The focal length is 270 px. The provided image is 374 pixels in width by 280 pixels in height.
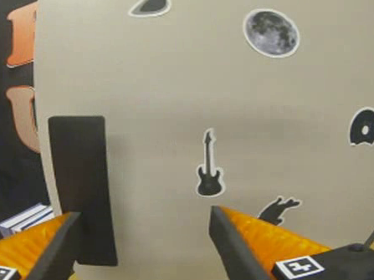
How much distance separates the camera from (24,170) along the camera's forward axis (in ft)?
3.20

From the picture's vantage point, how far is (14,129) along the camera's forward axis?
96.1 centimetres

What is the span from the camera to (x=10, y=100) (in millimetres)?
951

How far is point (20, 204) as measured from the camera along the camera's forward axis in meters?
0.99

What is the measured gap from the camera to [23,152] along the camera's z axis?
968 millimetres

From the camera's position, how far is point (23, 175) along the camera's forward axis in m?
0.98
